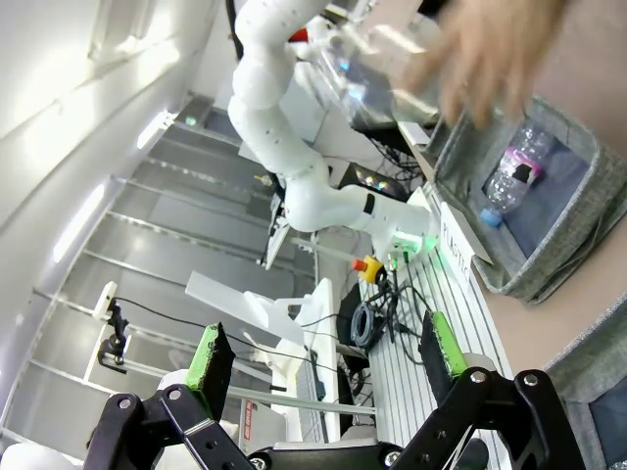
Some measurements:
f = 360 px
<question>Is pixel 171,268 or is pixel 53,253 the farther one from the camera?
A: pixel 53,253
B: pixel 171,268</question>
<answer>B</answer>
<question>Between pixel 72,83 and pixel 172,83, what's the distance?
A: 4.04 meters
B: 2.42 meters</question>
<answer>B</answer>
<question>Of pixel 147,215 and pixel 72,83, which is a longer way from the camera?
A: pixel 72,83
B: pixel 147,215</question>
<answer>B</answer>
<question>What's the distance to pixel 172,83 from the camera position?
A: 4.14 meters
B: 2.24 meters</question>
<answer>A</answer>
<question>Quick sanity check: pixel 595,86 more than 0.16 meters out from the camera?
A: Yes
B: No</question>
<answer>A</answer>
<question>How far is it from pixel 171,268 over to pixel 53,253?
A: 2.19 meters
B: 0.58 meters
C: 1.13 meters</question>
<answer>C</answer>
